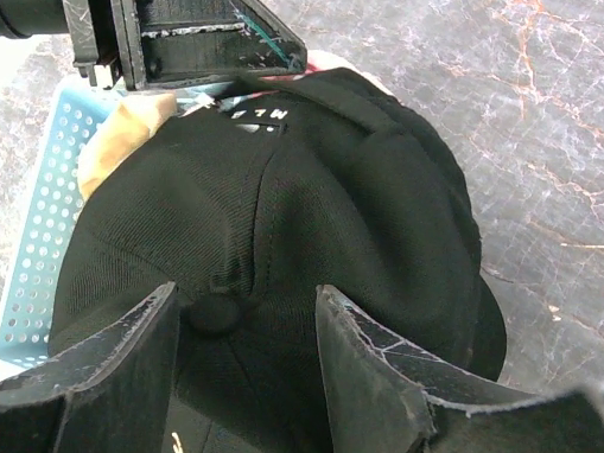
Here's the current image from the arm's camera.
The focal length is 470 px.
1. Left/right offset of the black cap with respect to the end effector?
3.2cm right
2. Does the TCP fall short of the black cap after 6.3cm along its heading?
no
